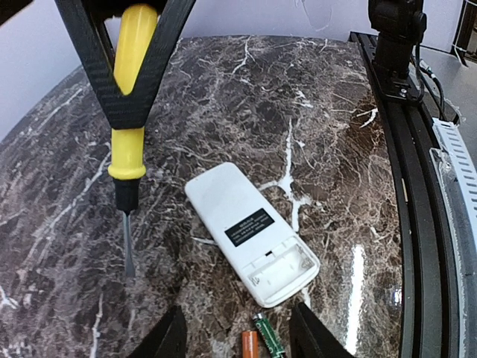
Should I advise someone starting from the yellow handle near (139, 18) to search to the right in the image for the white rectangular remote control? Yes.
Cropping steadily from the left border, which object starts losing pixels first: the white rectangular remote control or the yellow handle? The yellow handle.
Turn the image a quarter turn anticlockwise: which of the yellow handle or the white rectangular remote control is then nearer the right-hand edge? The white rectangular remote control.
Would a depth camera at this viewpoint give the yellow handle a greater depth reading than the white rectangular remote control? No.
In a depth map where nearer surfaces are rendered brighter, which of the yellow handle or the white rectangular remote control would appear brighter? The yellow handle.
